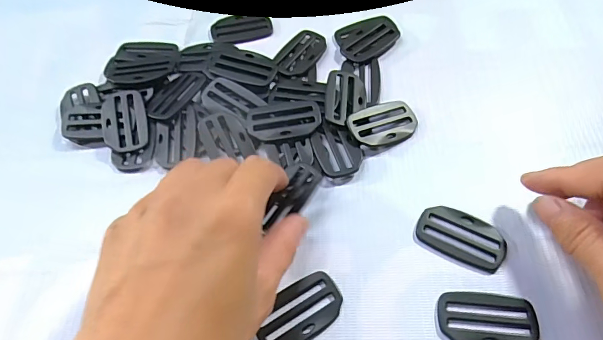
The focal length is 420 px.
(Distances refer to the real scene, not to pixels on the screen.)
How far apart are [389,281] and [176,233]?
119 mm

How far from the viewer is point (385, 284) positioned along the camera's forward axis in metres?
0.220

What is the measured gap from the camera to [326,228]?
0.237 m

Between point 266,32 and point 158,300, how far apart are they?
0.774ft

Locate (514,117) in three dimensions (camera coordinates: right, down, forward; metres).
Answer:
(0.138, -0.034, 0.275)

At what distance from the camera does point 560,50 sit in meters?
0.300

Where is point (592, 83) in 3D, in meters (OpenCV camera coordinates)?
(0.194, -0.058, 0.283)

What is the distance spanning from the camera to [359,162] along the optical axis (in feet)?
0.847

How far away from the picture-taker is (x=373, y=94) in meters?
0.287

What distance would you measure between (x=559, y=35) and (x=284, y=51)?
19.8 centimetres

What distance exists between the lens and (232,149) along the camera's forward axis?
0.264 meters

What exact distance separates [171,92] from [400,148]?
6.16 inches

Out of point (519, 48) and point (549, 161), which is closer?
point (549, 161)

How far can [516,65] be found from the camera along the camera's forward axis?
0.966 ft

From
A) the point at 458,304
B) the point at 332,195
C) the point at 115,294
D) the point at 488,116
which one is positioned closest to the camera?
the point at 115,294

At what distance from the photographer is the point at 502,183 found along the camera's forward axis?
248 mm

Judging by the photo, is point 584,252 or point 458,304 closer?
point 584,252

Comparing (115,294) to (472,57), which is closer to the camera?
(115,294)

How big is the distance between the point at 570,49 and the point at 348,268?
0.744ft

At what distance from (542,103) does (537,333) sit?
0.148 meters

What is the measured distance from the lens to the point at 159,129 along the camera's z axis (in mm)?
274

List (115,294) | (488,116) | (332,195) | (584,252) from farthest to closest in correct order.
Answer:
(488,116) → (332,195) → (584,252) → (115,294)

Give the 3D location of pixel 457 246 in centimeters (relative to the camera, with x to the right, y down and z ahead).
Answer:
(8.4, 4.1, 22.8)
